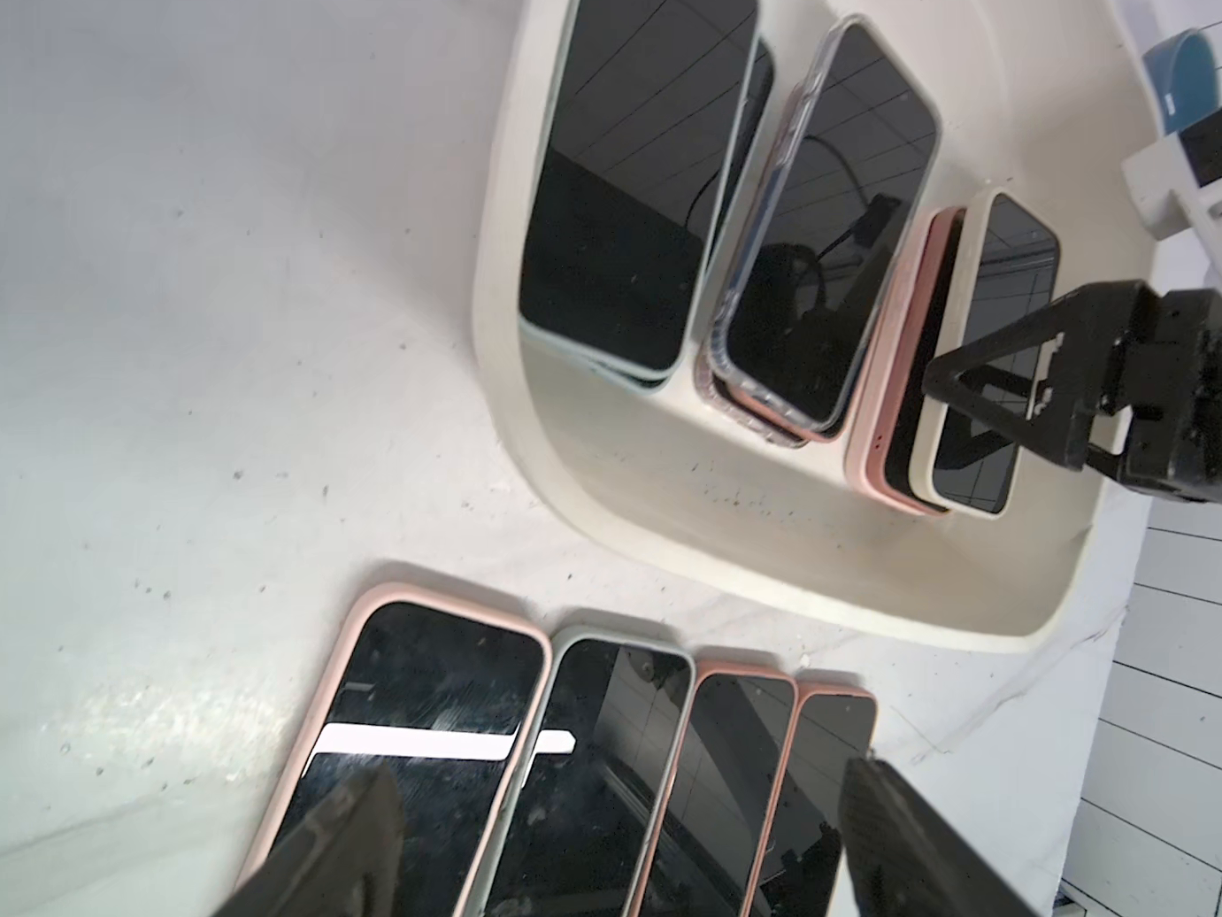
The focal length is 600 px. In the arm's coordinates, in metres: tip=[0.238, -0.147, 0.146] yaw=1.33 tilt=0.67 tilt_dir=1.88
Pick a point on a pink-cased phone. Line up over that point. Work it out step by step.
Pink-cased phone: pixel (394, 592)
Where the gripper would land: (381, 560)
Error right in the picture ≈ 0.002 m
Error up in the picture ≈ -0.009 m
Picture right, in the arm's axes = (cos(yaw), sin(yaw)) = (cos(1.33), sin(1.33)) = (0.238, 0.971)
Picture up, in the arm's axes = (-sin(yaw), cos(yaw)) = (-0.971, 0.238)
Move = error right * picture right + error up * picture up = 0.002 * (0.238, 0.971) + (-0.009) * (-0.971, 0.238) = (0.009, 0.000) m
New position = tip + move = (0.238, -0.147) + (0.009, 0.000) = (0.247, -0.147) m
Distance to move = sqrt(0.009^2 + 0.000^2) = 0.009 m
Lined up before moving (within 0.02 m)? 0.009 < 0.02, so yes
